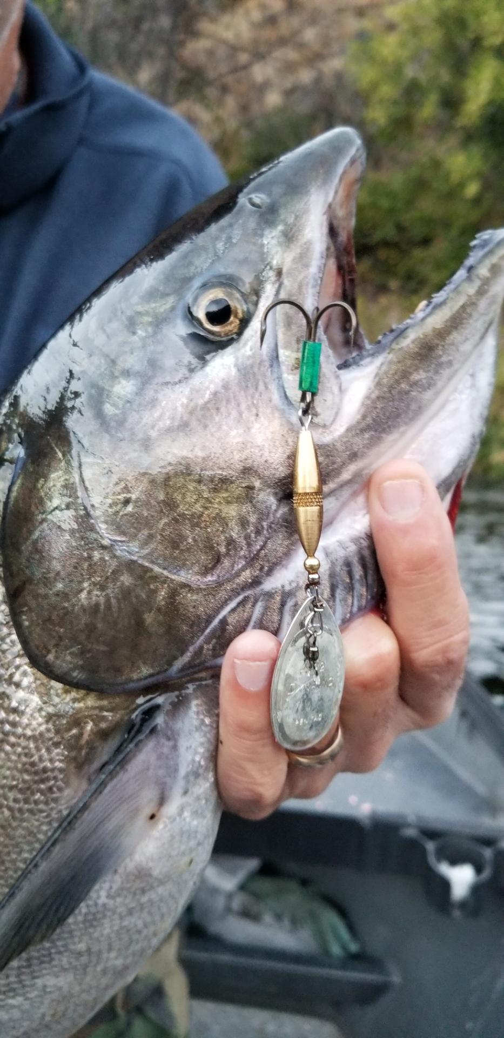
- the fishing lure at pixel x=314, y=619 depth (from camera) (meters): 0.332
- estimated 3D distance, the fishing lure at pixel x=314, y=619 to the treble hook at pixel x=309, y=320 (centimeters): 7.9
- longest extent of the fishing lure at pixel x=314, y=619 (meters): 0.121
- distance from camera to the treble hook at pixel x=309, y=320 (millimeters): 324
